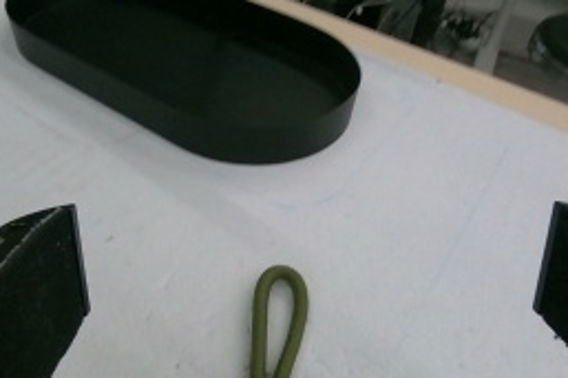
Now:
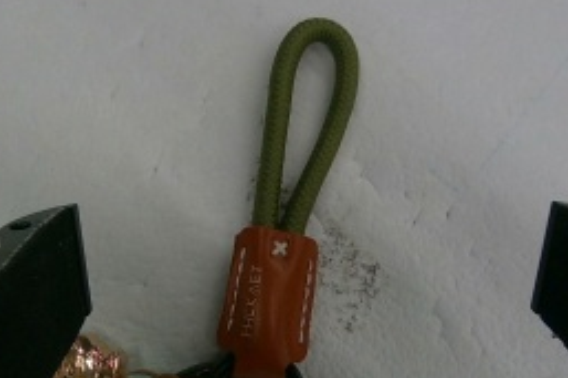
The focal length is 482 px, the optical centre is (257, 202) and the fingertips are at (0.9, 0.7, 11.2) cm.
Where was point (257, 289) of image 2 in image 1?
out of view
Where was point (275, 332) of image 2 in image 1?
out of view
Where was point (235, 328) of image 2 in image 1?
out of view
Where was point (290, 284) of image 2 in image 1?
out of view
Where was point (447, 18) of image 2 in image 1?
[358, 263]
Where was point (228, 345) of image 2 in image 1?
out of view
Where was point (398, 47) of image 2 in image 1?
[331, 281]
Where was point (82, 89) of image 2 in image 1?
[127, 315]
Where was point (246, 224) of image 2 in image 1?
out of view
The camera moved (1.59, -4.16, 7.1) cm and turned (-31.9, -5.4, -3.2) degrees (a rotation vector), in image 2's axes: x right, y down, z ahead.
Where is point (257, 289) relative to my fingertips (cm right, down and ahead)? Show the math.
Same point in image 1: out of view, so can't triangulate
Estimated depth ≈ 12.2 cm
Right of the camera = (x − centre x) × depth ÷ focal length = (257 − 257) × 12.2 ÷ 482 = 0.0 cm
Down from the camera = (y − centre y) × depth ÷ focal length = (289 − 202) × 12.2 ÷ 482 = 2.2 cm
Offset = (right, down, depth) − fingertips = (0.0, 2.2, 12.2) − (0.9, 0.7, 11.2) = (-0.9, 1.5, 1.0) cm
Between the fingers? maybe
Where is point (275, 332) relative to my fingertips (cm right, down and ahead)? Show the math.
Same point in image 1: out of view, so can't triangulate
Estimated depth ≈ 12.0 cm
Right of the camera = (x − centre x) × depth ÷ focal length = (275 − 257) × 12.0 ÷ 482 = 0.4 cm
Down from the camera = (y − centre y) × depth ÷ focal length = (332 − 202) × 12.0 ÷ 482 = 3.2 cm
Offset = (right, down, depth) − fingertips = (0.4, 3.2, 12.0) − (0.9, 0.7, 11.2) = (-0.5, 2.5, 0.8) cm
Between the fingers? no
